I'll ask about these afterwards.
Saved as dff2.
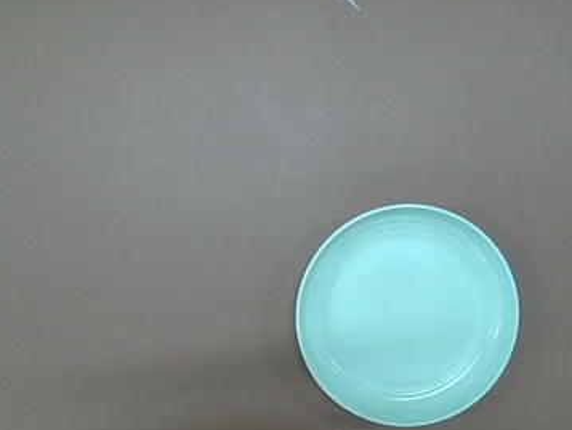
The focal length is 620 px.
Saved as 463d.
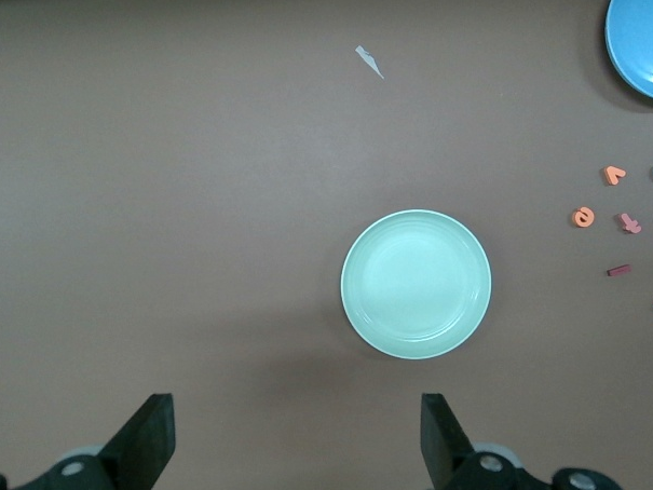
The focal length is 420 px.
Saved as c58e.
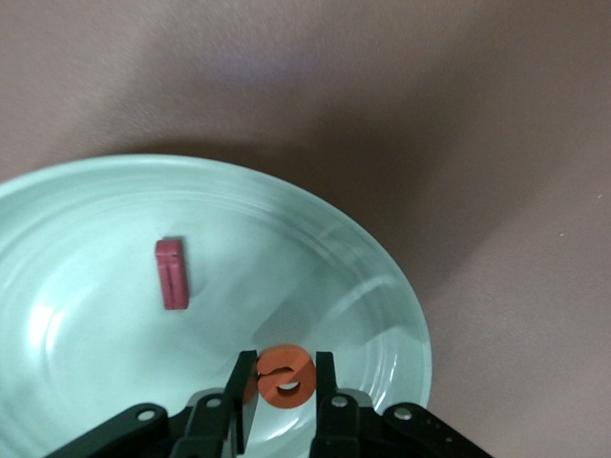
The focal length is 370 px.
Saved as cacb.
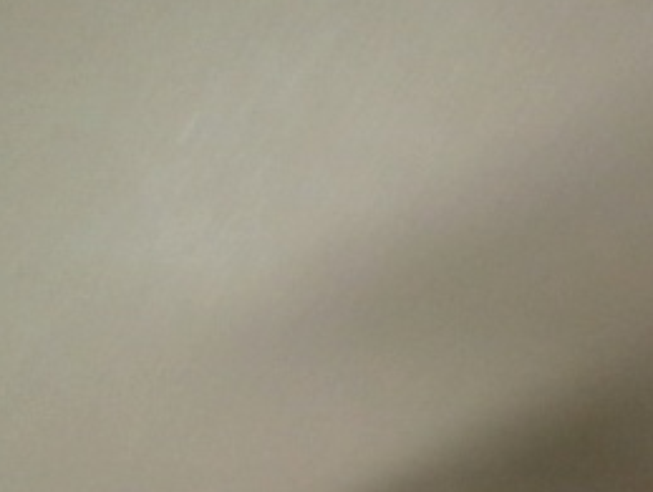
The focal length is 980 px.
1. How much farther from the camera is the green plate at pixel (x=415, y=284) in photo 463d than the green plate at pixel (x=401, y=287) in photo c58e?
43.4 centimeters
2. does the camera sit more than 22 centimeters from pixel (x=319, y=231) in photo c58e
no
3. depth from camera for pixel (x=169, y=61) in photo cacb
29.9 centimeters
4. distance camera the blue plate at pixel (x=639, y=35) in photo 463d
54.4 centimeters
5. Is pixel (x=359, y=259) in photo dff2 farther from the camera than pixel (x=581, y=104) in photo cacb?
yes
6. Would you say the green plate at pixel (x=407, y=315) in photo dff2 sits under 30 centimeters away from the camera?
no
